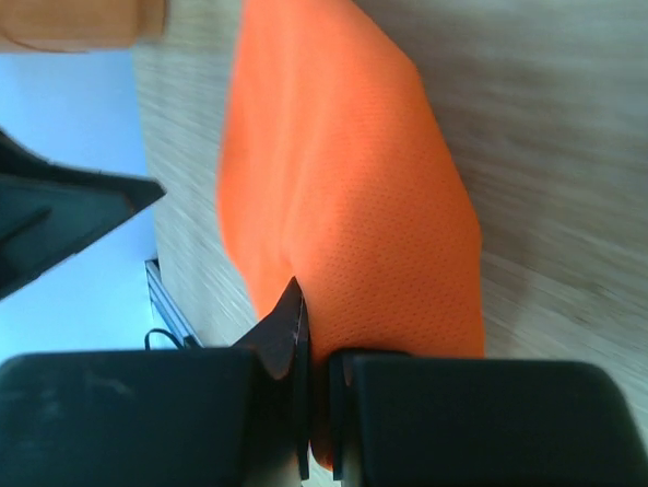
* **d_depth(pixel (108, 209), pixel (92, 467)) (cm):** 18.2
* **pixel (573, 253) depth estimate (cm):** 13.4
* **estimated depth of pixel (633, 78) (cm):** 11.0
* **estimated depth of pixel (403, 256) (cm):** 9.6
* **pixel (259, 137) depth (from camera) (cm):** 23.1
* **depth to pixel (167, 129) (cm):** 46.8
